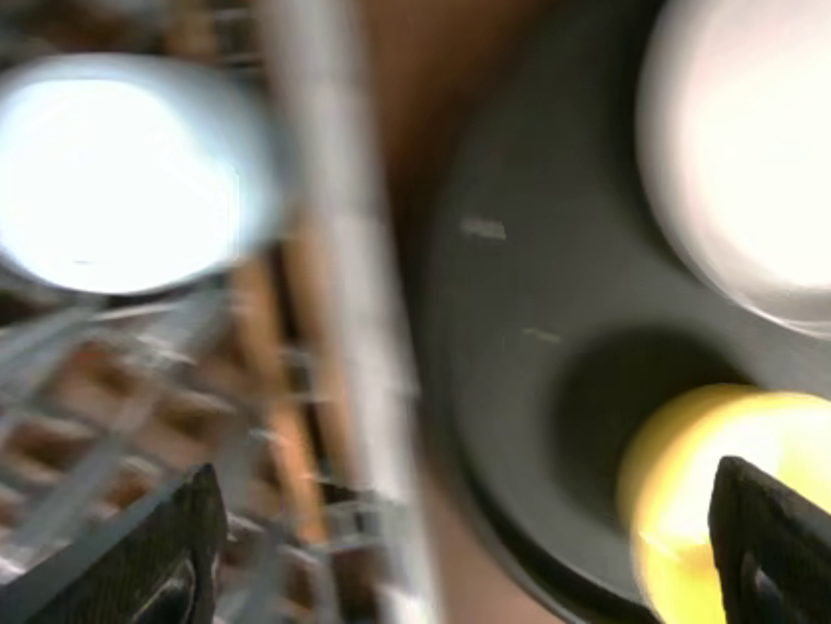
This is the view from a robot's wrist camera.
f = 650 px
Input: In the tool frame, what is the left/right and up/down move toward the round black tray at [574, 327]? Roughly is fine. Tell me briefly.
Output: You'd move 5 cm right and 8 cm down.
